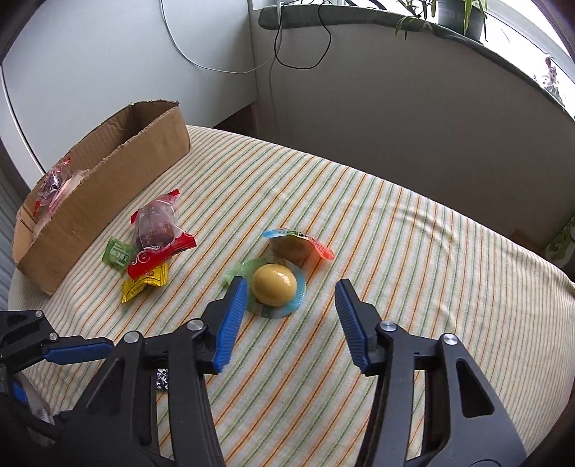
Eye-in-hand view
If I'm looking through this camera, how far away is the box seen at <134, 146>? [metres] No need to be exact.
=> 0.16 m
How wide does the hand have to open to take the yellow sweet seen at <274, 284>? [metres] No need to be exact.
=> 0.03 m
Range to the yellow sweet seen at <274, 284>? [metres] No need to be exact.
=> 0.12 m
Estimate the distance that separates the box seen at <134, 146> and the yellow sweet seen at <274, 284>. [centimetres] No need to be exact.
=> 18 cm
